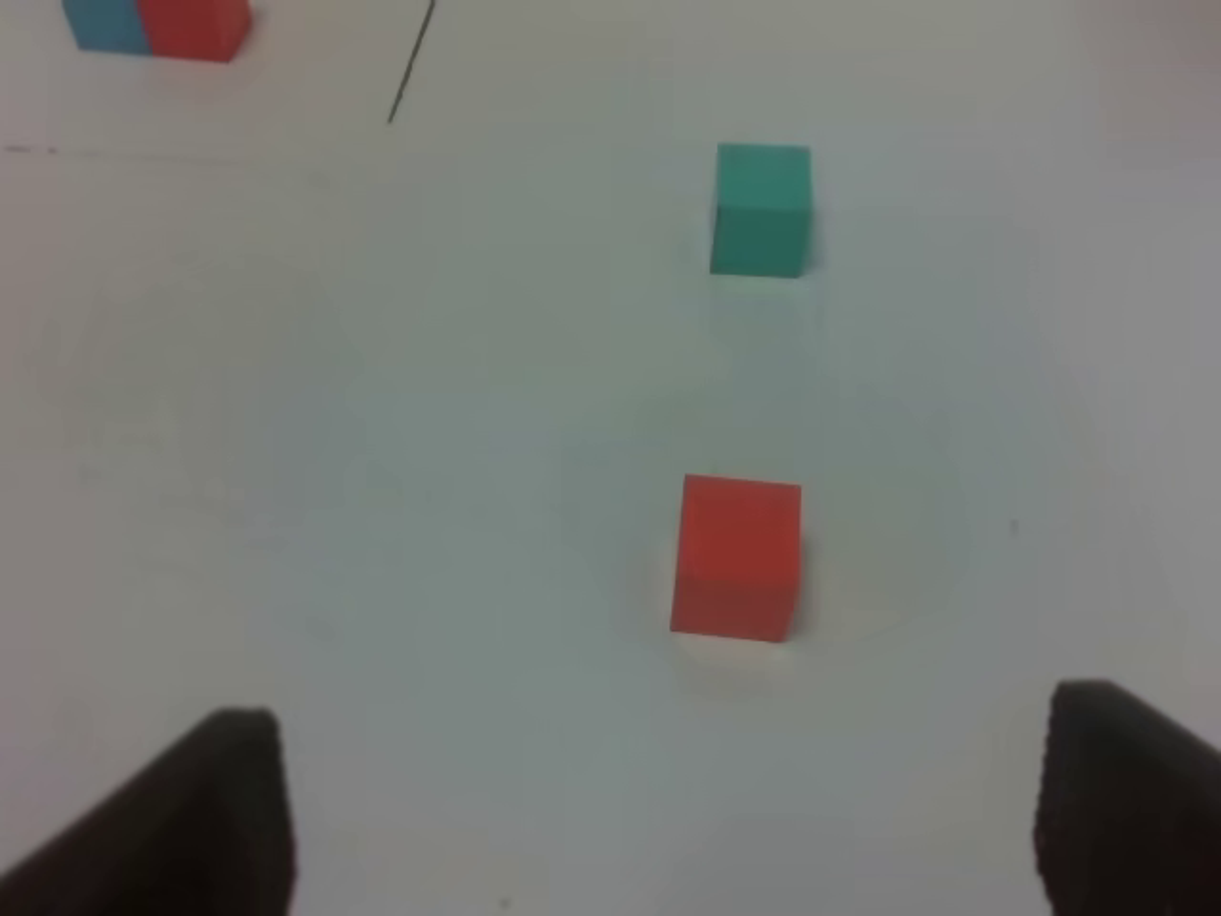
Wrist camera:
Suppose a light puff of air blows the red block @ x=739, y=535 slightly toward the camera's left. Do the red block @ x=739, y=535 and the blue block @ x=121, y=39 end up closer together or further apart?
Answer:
closer together
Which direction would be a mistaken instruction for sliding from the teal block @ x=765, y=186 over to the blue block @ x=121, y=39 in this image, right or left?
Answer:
right
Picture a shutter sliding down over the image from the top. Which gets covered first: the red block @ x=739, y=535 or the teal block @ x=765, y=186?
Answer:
the teal block
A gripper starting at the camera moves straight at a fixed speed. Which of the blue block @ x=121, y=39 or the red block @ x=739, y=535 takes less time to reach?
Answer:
the red block
